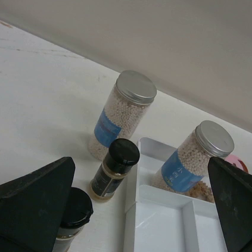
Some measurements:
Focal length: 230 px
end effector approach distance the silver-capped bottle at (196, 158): 9.7 cm
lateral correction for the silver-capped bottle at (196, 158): Right
